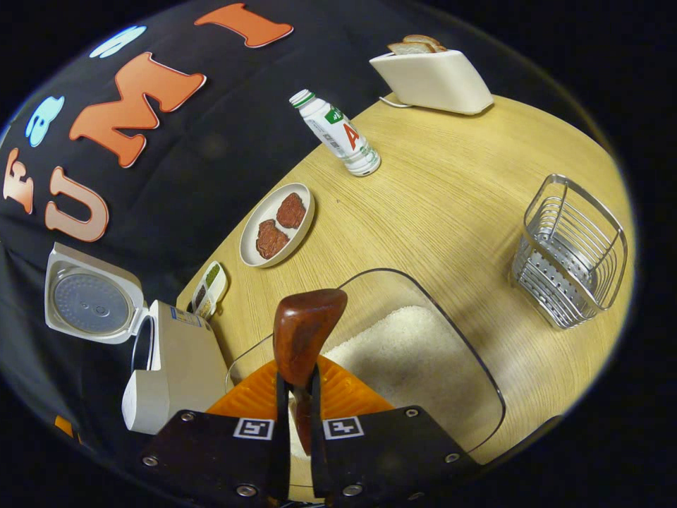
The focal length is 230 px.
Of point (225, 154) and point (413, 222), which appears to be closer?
point (413, 222)

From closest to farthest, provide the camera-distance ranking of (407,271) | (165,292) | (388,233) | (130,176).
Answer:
(407,271) < (388,233) < (130,176) < (165,292)

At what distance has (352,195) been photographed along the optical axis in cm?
37.0

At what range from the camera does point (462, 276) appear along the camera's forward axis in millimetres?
207

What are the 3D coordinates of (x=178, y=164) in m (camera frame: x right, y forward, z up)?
(-0.426, 0.457, 0.289)

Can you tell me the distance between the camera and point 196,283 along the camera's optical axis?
617 mm

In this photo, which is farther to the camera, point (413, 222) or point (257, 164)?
point (257, 164)

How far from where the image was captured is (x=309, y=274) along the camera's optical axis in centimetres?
33.8

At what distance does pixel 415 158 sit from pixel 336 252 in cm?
21.9

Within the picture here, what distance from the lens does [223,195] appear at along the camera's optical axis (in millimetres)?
593

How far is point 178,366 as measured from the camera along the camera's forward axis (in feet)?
0.69

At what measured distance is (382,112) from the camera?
1.494 feet

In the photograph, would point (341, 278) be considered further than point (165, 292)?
No

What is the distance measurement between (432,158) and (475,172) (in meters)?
0.08

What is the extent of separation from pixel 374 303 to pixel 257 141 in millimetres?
559

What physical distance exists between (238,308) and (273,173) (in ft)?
1.49

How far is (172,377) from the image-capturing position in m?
0.18

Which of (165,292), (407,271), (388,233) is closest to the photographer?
(407,271)

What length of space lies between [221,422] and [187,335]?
323 millimetres

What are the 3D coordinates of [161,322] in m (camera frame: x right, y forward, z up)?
(-0.276, 0.260, -0.127)

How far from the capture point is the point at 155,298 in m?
0.72

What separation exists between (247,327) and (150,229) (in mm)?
540

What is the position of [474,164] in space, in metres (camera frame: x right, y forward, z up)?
(0.197, 0.251, 0.138)
